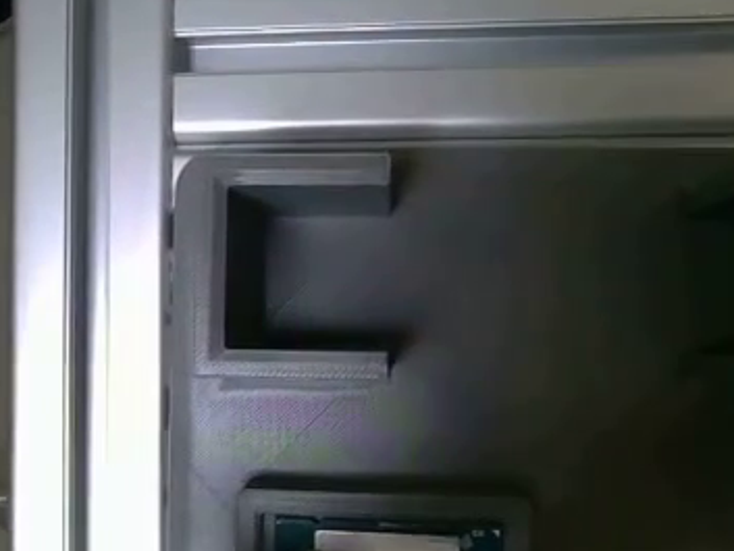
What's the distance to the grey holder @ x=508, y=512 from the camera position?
Maybe 162 millimetres.
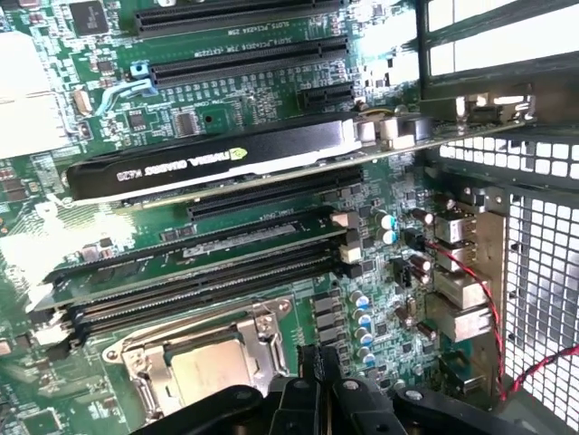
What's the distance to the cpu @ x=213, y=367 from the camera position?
Maybe 197 millimetres.
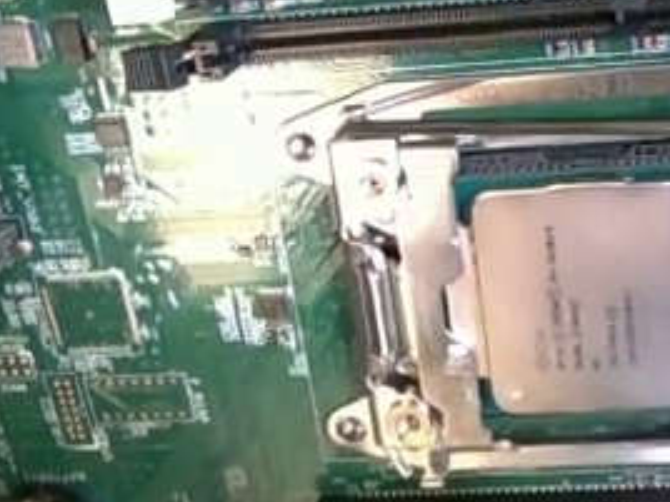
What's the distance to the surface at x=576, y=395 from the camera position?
Maybe 169 millimetres.
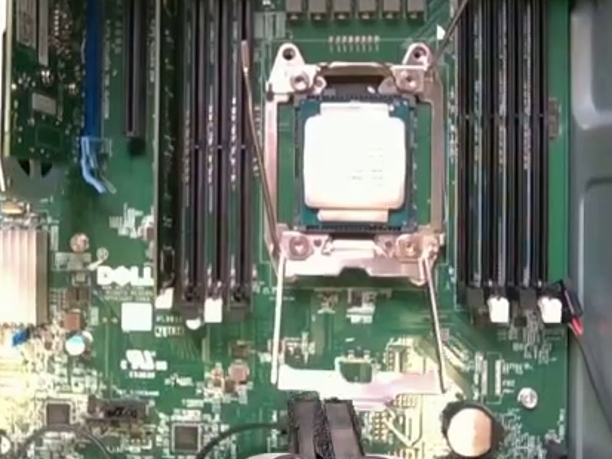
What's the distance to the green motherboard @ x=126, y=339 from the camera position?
Maybe 258 millimetres.
